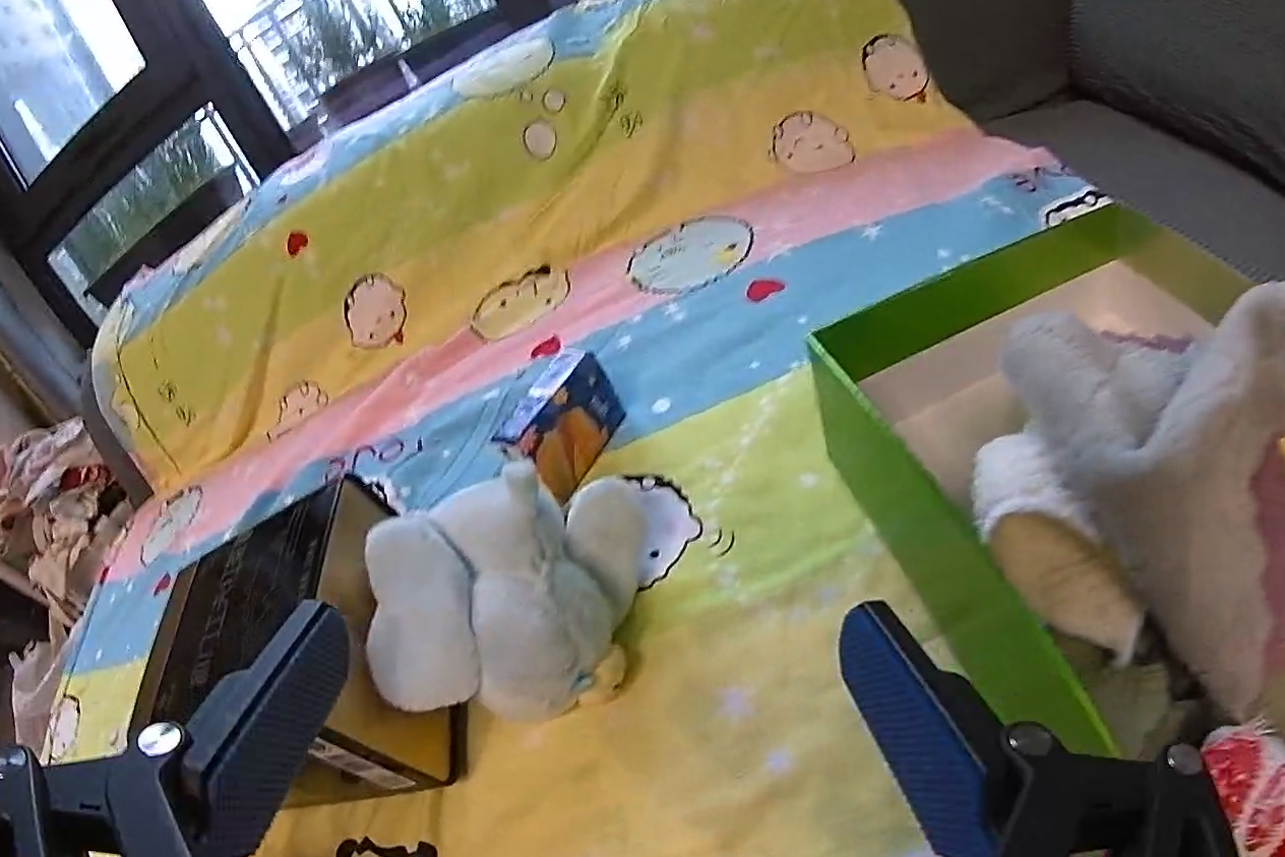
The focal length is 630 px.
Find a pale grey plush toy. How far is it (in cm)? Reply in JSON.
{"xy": [504, 597], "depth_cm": 21.5}
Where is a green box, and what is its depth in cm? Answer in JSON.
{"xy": [995, 638], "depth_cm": 14.5}
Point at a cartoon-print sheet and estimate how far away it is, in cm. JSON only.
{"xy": [646, 111], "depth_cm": 49.0}
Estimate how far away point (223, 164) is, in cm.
102.6
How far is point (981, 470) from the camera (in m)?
0.15
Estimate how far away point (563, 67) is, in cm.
50.6
